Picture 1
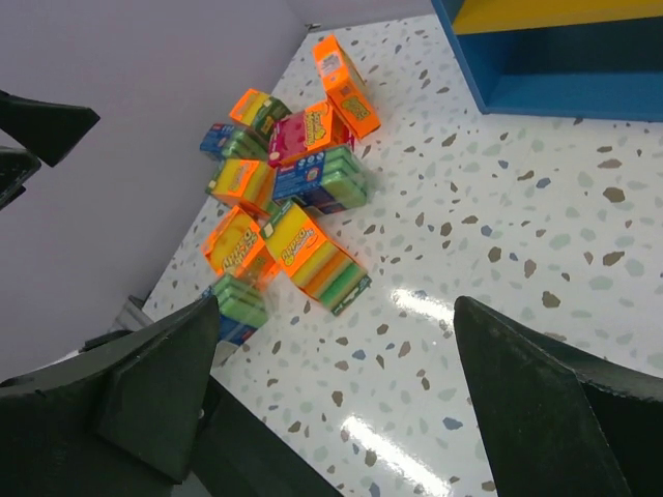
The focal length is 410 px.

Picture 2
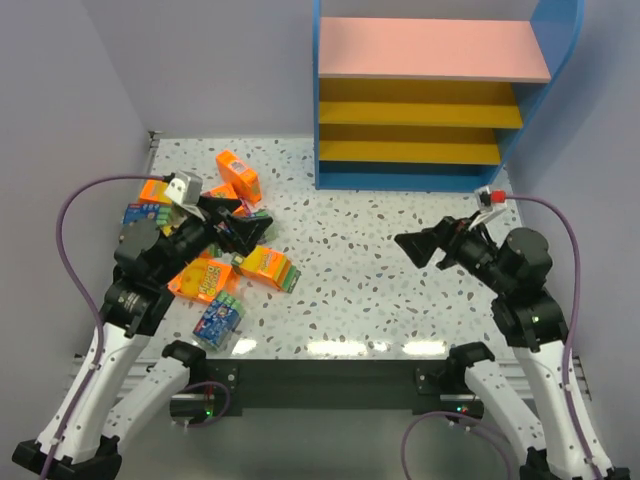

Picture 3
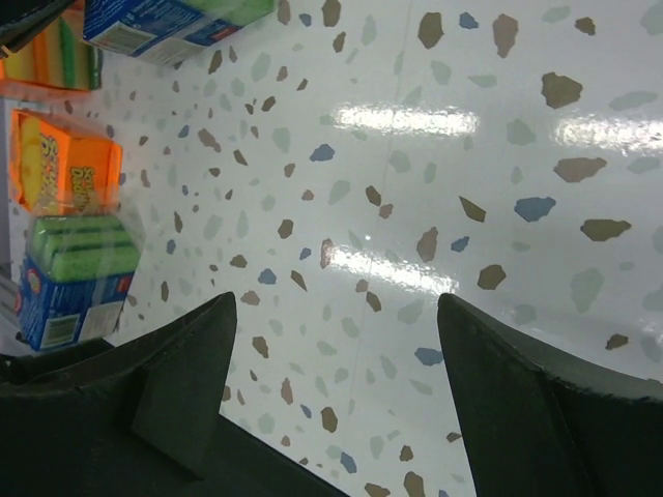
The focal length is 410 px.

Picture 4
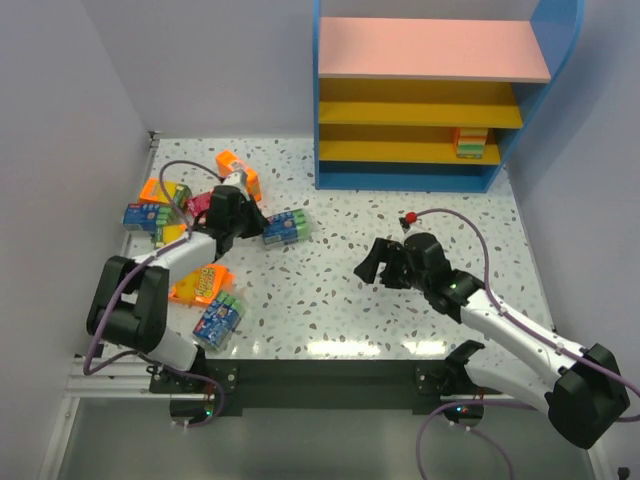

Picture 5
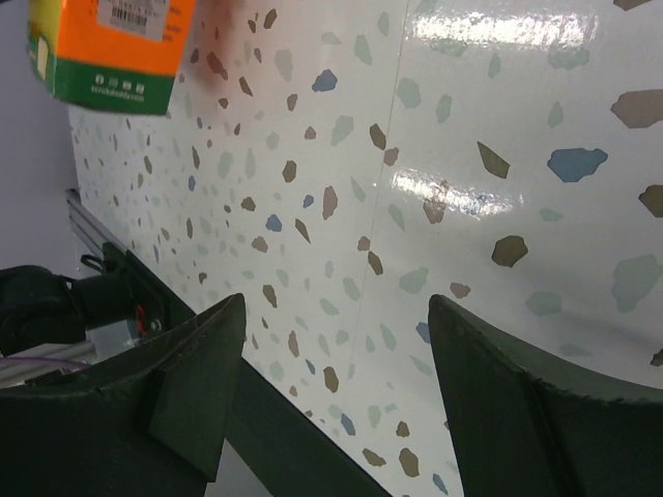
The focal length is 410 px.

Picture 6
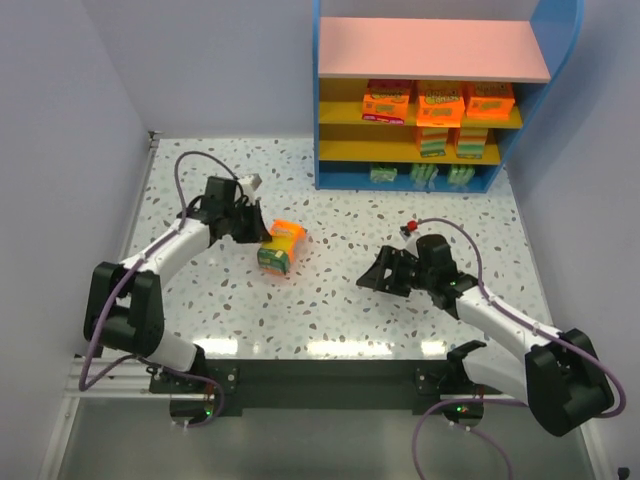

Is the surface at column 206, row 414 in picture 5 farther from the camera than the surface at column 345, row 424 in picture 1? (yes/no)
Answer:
no
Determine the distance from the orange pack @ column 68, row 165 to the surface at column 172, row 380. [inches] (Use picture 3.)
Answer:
15.0 inches
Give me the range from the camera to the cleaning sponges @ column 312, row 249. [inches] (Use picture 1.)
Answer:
20.3 inches
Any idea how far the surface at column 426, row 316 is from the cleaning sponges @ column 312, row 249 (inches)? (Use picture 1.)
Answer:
6.4 inches
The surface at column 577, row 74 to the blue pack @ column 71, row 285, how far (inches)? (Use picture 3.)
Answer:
16.1 inches
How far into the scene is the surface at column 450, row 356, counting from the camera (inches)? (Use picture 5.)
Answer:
4.7 inches
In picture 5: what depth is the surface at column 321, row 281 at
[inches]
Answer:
10.2 inches
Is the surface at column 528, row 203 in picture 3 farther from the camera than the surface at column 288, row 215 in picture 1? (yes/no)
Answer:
no
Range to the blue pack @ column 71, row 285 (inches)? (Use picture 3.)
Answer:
14.3 inches
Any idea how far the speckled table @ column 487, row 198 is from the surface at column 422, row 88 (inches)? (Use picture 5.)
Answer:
2.3 inches
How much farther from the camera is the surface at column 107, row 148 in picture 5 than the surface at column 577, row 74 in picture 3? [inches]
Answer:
12.4 inches
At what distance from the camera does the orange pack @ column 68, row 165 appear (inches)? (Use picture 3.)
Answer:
15.1 inches
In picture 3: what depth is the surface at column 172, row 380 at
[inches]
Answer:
3.7 inches
